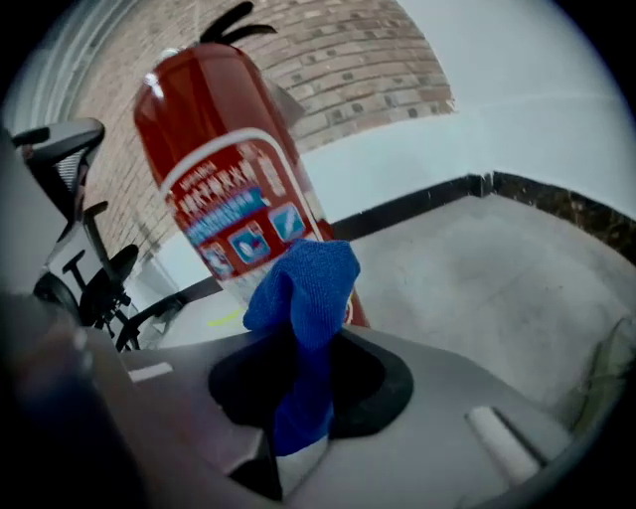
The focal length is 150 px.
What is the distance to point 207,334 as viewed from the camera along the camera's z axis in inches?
16.55

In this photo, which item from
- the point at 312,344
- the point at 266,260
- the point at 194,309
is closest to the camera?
the point at 312,344

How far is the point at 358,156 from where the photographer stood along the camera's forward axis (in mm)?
439

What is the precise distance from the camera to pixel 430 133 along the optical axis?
0.387 m

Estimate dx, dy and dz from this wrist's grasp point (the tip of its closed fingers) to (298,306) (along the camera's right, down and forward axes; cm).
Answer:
(-0.4, -1.6, -1.4)

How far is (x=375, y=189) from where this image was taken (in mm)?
467

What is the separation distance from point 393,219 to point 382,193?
3.89 inches

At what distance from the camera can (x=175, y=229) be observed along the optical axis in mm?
557

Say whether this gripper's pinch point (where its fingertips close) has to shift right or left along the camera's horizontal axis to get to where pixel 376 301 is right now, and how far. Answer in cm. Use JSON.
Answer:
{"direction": "right", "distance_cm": 13.8}

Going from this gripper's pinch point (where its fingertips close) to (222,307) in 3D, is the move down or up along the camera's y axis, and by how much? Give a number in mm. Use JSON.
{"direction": "down", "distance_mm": 191}

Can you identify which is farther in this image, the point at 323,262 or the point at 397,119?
the point at 397,119

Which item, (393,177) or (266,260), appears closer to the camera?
(266,260)

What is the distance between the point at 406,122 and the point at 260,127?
0.577m

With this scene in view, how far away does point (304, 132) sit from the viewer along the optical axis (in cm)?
41.9

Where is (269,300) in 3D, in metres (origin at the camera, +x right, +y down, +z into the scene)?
(-0.032, 0.037, 0.101)

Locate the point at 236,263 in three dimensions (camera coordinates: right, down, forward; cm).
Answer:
(-6.7, 1.3, 11.7)

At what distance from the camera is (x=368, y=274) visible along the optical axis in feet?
1.230

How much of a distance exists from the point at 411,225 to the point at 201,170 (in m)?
0.549

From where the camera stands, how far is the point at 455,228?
346mm

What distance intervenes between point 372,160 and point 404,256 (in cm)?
32.7

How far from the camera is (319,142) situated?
1.424 ft

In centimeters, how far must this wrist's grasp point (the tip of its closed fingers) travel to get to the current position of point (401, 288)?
27.3

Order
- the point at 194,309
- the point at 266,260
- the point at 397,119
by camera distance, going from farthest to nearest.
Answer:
1. the point at 194,309
2. the point at 397,119
3. the point at 266,260

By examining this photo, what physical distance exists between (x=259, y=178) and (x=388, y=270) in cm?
35.4

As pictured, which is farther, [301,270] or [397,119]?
[397,119]

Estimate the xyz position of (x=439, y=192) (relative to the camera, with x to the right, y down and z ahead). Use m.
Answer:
(0.459, -0.209, 0.444)
